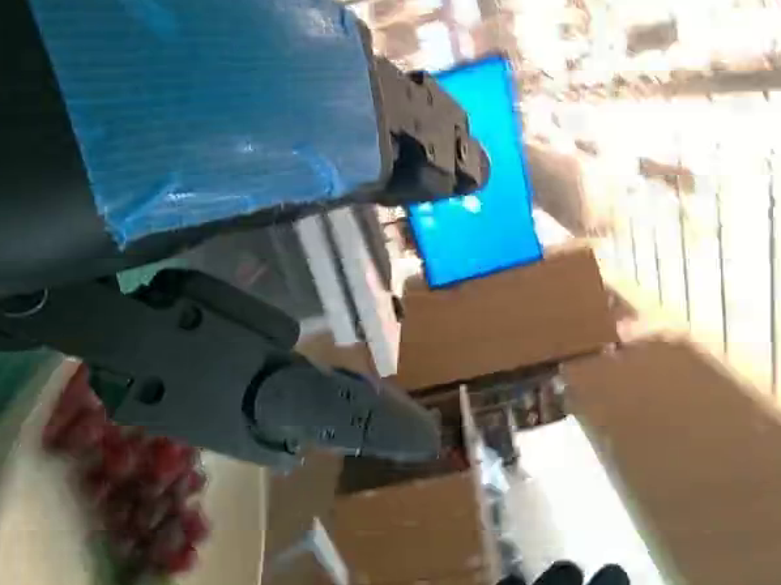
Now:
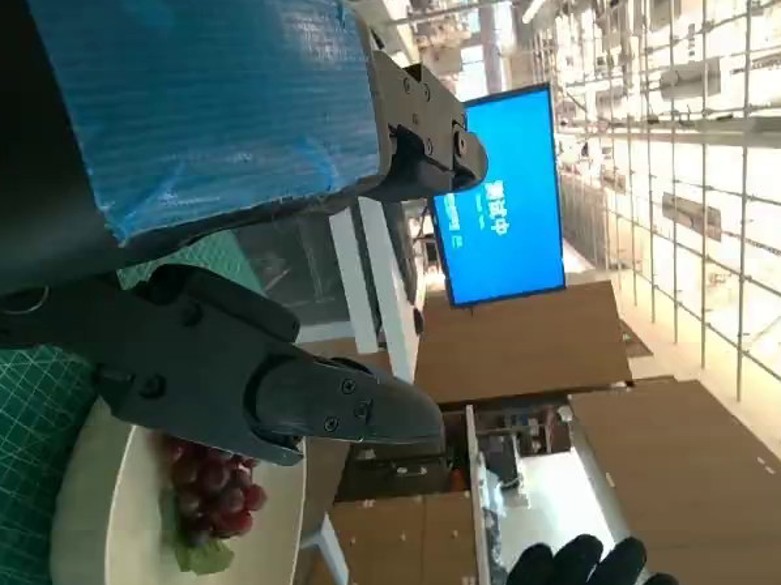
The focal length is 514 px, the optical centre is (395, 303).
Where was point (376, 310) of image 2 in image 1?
[351, 303]
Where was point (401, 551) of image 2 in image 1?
[405, 538]
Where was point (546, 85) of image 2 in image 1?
[508, 54]
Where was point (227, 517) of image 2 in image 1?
[168, 556]
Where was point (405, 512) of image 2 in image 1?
[406, 499]
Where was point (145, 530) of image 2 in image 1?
[67, 584]
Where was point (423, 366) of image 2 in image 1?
[407, 349]
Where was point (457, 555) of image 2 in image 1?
[461, 537]
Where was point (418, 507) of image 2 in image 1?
[420, 491]
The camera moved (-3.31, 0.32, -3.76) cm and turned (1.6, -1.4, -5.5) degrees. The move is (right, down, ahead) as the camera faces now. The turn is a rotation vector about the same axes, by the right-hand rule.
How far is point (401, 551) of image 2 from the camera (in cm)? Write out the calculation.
In image 1: (405, 538)
Lens distortion: small
With the camera's turn undone = (405, 538) rotated by (-1.6, 1.4, 5.5) degrees = (394, 556)
Disparity in x = 394 − 401 = -7 px, too small to triangulate
Estimated depth ≈ 245.1 cm
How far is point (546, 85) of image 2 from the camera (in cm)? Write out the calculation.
In image 1: (508, 54)
Lens distortion: small
With the camera's turn undone = (508, 54) rotated by (-1.6, 1.4, 5.5) degrees = (542, 82)
Disparity in x = 542 − 546 = -4 px, too small to triangulate
Estimated depth ≈ 133.1 cm
